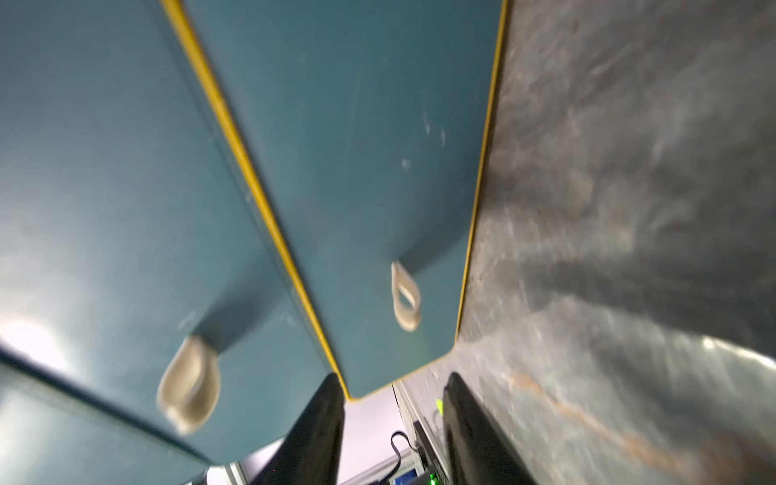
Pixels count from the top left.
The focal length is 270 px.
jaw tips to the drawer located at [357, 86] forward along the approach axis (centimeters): 1.1
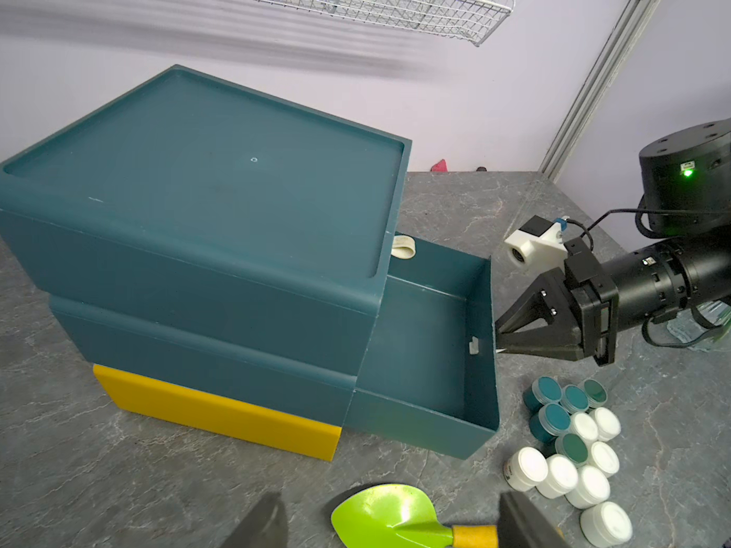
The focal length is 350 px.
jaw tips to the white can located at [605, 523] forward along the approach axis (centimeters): 15.7
